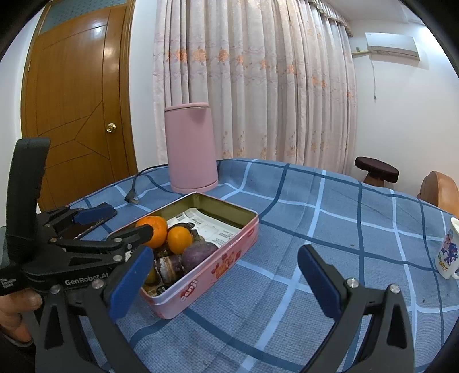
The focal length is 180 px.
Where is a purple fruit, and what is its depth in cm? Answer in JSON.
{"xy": [198, 251], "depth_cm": 19.8}
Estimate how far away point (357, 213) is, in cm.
31.4
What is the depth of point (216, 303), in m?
0.181
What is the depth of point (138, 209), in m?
0.381
